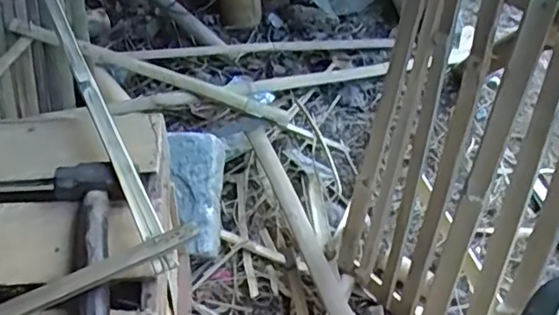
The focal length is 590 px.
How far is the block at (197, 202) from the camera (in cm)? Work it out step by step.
Edges: (195, 132), (205, 257)
Real span ~ 20.2 cm
Span in the image = sqrt((205 - 195)**2 + (257 - 132)**2) = 125 px
Depth = focal length * real span / span in the image = 590 * 20.2 / 125 = 95.3 cm
